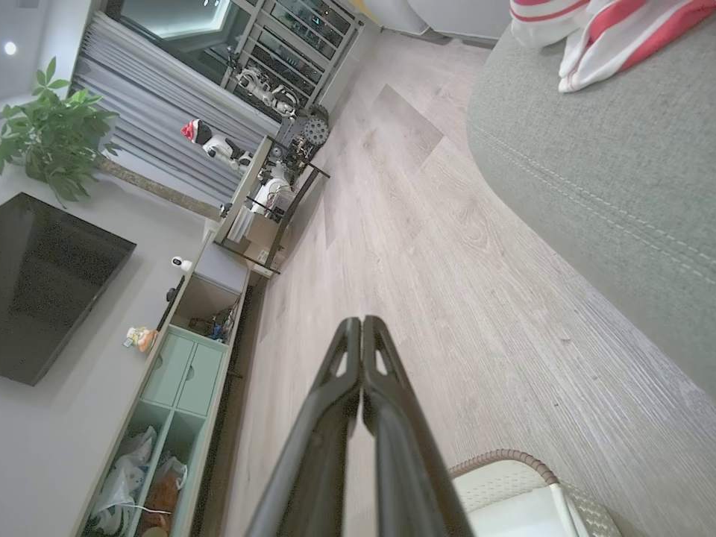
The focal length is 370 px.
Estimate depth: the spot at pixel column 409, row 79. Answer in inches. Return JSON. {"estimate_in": 74.0}
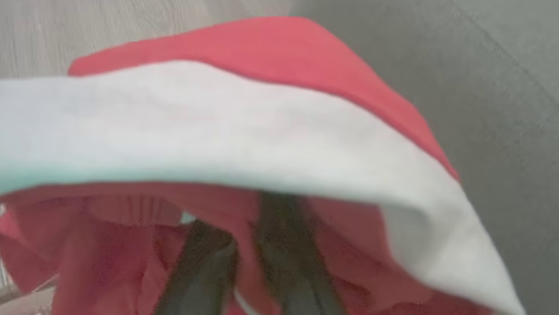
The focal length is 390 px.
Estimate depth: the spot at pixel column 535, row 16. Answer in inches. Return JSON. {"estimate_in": 14.3}
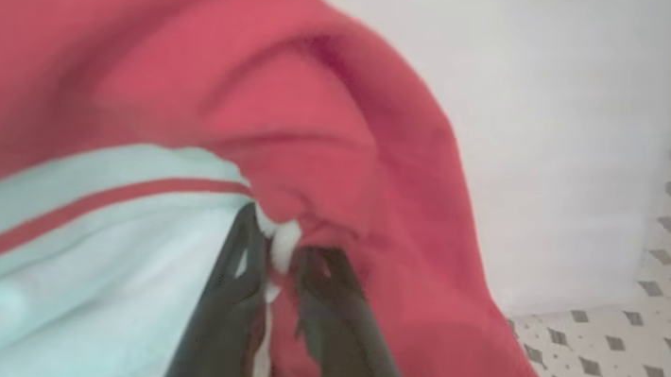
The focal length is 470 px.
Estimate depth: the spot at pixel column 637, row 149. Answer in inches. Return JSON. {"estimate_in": 6.4}
